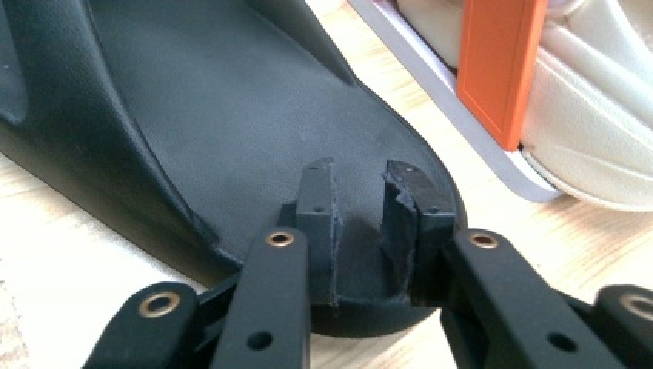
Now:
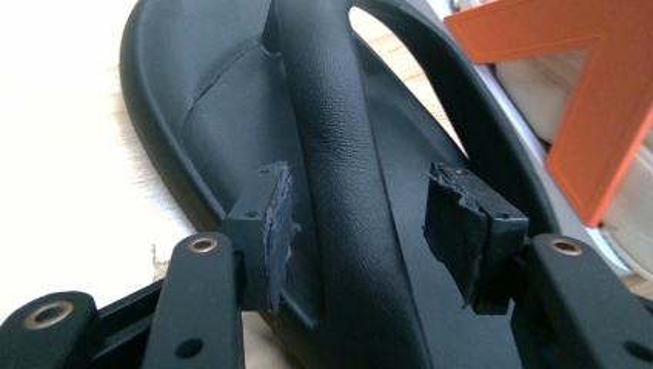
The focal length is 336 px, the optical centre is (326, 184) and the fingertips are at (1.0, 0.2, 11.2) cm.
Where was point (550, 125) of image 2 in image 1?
[455, 50]
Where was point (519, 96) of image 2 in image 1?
[422, 24]
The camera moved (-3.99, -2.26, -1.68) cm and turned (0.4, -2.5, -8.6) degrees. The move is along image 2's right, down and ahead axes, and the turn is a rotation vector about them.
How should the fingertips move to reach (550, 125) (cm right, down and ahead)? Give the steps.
Match in image 1: (455, 50)
Lens distortion: small
With the camera's turn undone = (455, 50) rotated by (-0.4, 2.5, 8.6) degrees = (491, 72)
Disparity in x = 491 - 550 = -59 px
Pixels from centre = 491 - 326 = 165 px
Depth = (focal length * move right - pixels from centre * move ahead) / disparity = (336 * (-3.99) - 165 * (-1.68)) / (-59) = (-1340.64 - (-277.2)) / (-59) = -1063.44 / (-59) = 18.0 cm
Right of the camera = (x - centre x) * depth / focal length = (550 - 326) * 18.0 / 336 = 12.0 cm
Down from the camera = (y - centre y) * depth / focal length = (125 - 184) * 18.0 / 336 = -3.2 cm
From the fingertips = (right, down, depth) - fingertips = (12.0, -3.2, 18.0) - (1.0, 0.2, 11.2) = (11.0, -3.4, 6.8) cm
If I closed now, would that point be between the fingertips? no
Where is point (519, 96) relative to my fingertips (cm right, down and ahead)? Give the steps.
Match in image 1: (422, 24)
Lens distortion: small
With the camera's turn undone = (422, 24) rotated by (-0.4, 2.5, 8.6) degrees = (461, 42)
Disparity in x = 461 - 519 = -58 px
Pixels from centre = 461 - 326 = 135 px
Depth = (focal length * move right - pixels from centre * move ahead) / disparity = (336 * (-3.99) - 135 * (-1.68)) / (-58) = (-1340.64 - (-226.8)) / (-58) = -1113.84 / (-58) = 19.2 cm
Right of the camera ~ 11.2 cm
Down from the camera ~ -5.1 cm
From the fingertips = (right, down, depth) - fingertips = (11.2, -5.1, 19.2) - (1.0, 0.2, 11.2) = (10.2, -5.3, 8.0) cm
If I closed now, would that point be between the fingertips? no
